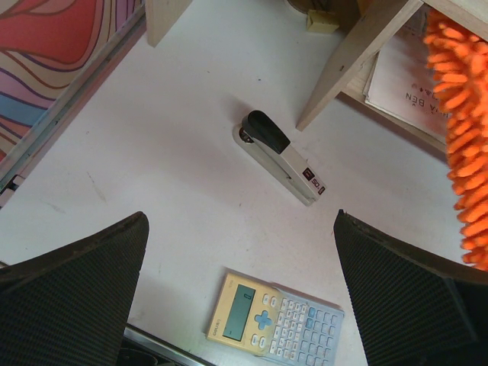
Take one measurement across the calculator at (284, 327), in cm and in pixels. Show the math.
Real size ≈ 15.8 cm
Edges: (217, 305), (337, 345)
Size in the image = sqrt((337 - 217)^2 + (345 - 305)^2) = 126 px
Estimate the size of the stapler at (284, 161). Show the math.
Real size ≈ 14.4 cm
Edges: (242, 119), (320, 197)
Size in the image = sqrt((320 - 242)^2 + (197 - 119)^2) = 110 px
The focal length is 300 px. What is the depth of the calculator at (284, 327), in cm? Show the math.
Depth = focal length * real size / size in the image = 300 * 15.8 / 126 = 37.6 cm
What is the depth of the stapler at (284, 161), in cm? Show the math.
Depth = focal length * real size / size in the image = 300 * 14.4 / 110 = 39.3 cm
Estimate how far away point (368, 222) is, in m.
0.442
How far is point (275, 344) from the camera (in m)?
0.348
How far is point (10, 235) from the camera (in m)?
0.330
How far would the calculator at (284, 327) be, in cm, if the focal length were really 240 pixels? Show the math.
Depth = focal length * real size / size in the image = 240 * 15.8 / 126 = 30.1 cm
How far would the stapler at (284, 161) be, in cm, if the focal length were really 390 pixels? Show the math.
Depth = focal length * real size / size in the image = 390 * 14.4 / 110 = 51.1 cm
